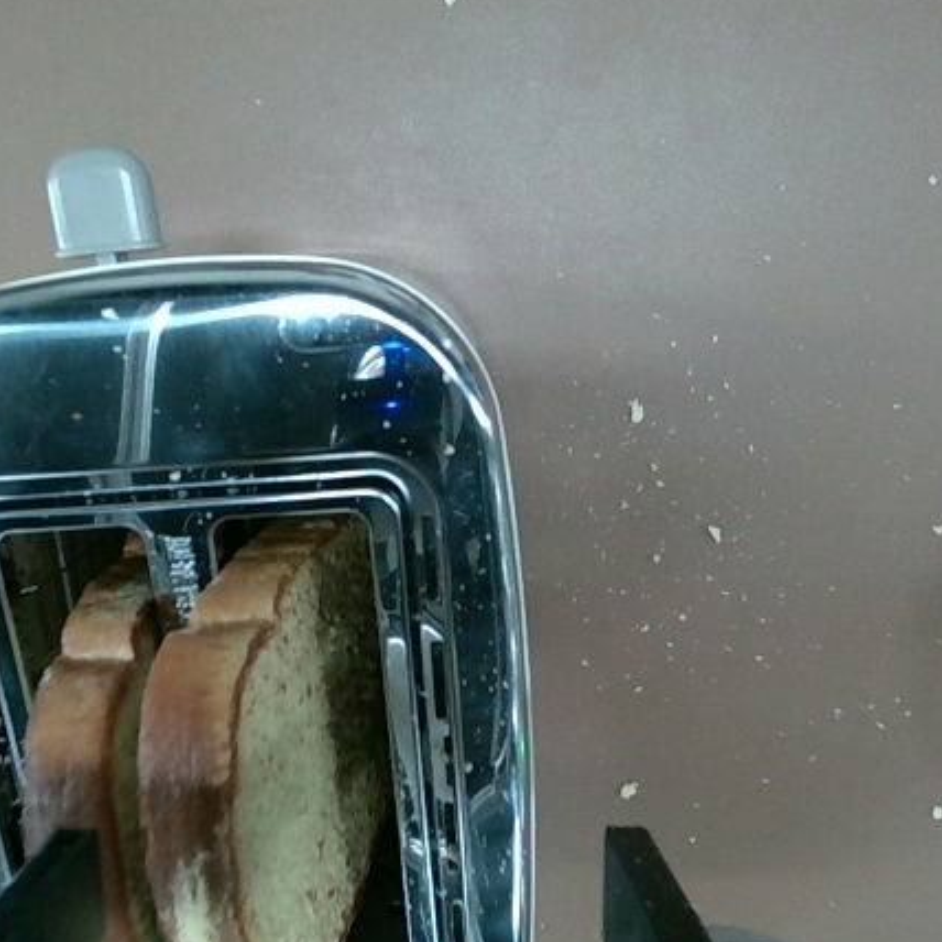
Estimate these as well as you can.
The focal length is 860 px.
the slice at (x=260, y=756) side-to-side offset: 0.8 in left
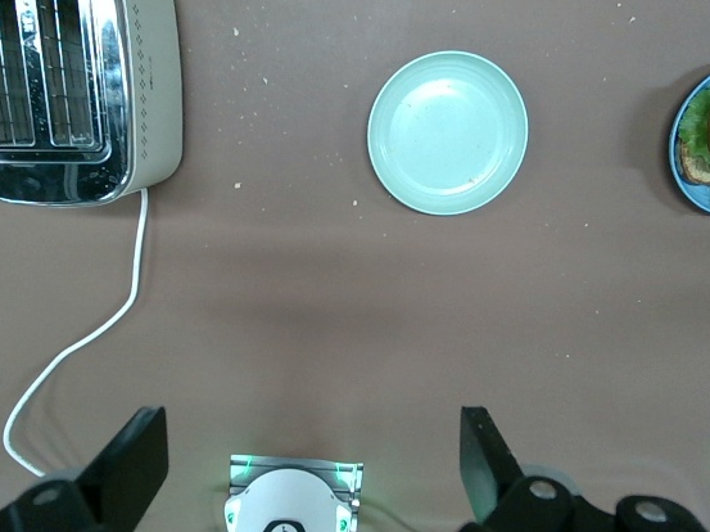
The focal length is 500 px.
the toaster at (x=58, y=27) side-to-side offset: 9.7 in left
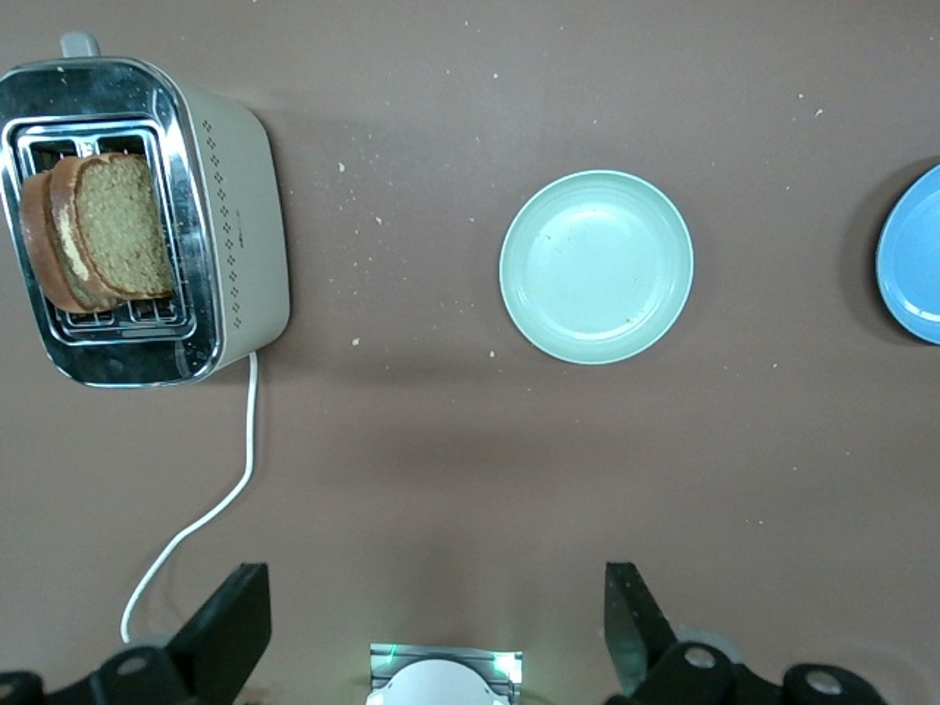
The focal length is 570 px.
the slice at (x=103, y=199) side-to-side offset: 10.0 in left
